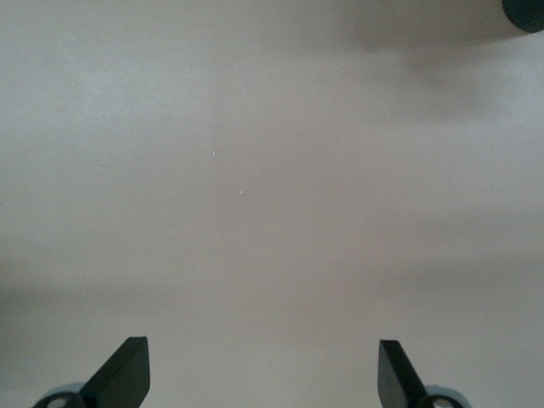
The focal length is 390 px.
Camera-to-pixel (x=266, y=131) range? ~0.556 m.
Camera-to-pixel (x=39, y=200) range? ~0.596 m.
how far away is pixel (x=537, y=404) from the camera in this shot ~0.599 m.
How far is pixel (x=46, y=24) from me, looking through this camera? ~0.552 m.
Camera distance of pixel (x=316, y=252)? ~0.581 m.
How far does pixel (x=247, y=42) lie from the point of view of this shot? ~0.538 m.
